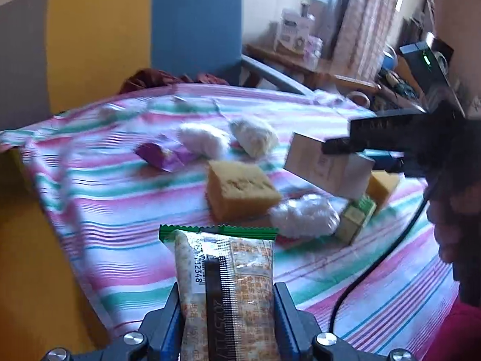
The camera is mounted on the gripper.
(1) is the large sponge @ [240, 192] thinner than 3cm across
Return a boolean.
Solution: False
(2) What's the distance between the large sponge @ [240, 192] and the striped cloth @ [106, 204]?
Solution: 14.1cm
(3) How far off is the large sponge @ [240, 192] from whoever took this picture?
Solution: 25.6cm
